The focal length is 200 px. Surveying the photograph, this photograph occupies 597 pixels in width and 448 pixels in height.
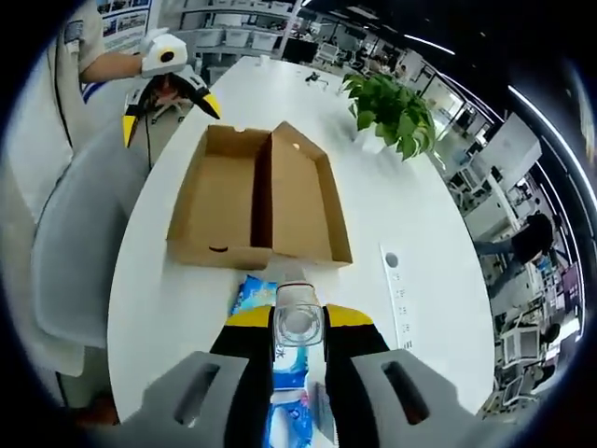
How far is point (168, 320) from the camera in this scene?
0.771 ft

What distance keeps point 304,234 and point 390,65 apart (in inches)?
255.33

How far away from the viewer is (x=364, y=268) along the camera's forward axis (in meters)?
0.399

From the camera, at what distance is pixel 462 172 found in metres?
2.239

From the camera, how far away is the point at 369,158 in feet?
2.155

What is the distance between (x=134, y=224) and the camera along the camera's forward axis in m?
0.293

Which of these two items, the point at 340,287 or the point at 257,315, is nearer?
the point at 257,315

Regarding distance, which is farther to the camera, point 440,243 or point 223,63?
point 223,63

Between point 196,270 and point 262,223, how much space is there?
0.477 ft

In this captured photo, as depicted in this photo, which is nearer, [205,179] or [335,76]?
[205,179]

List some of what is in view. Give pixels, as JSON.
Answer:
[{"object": "clear plastic bottle", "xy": [298, 322]}]

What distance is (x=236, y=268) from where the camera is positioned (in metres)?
0.314

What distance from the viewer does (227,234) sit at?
349 mm

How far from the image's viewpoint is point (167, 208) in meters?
0.337

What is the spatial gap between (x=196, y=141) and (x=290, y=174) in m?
0.302

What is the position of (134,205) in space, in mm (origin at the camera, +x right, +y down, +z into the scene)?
(-369, -33, 325)

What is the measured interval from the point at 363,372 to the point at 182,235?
33.7 cm

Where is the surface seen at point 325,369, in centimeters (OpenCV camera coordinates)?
(4.4, 25.5, 26.4)
